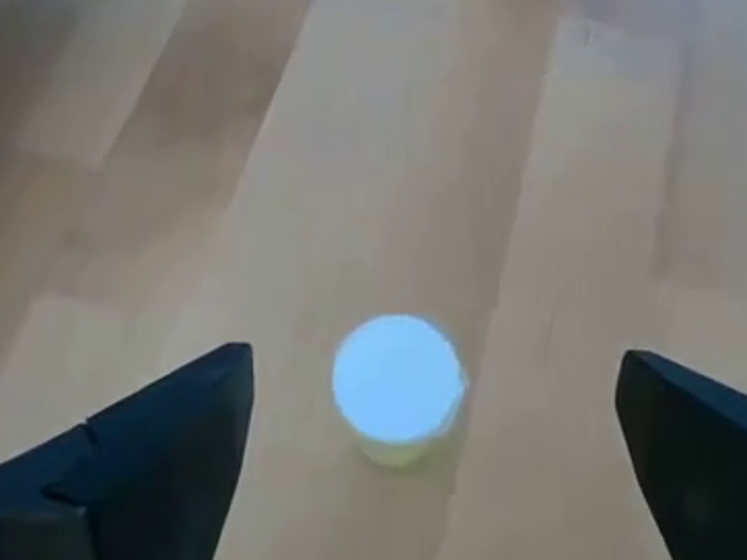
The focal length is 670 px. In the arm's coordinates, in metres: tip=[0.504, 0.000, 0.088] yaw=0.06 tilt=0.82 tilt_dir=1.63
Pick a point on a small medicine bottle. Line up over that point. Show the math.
Small medicine bottle: at (400, 383)
Where the gripper would land: (424, 414)
Gap right in the picture ~ -0.006 m
Gap up in the picture ~ 0.006 m
Picture right, in the arm's axes = (cos(yaw), sin(yaw)) = (cos(0.06), sin(0.06)) = (0.998, 0.060)
Picture up, in the arm's axes = (-sin(yaw), cos(yaw)) = (-0.060, 0.998)
Move = gap right * picture right + gap up * picture up = -0.006 * (0.998, 0.060) + 0.006 * (-0.060, 0.998) = (-0.006, 0.006) m
Goal = tip + move = (0.504, 0.000) + (-0.006, 0.006) = (0.498, 0.006) m
Distance to move = sqrt((-0.006)**2 + 0.006**2) = 0.008 m
Already lined up (within 0.02 m)? 0.008 < 0.02, so yes
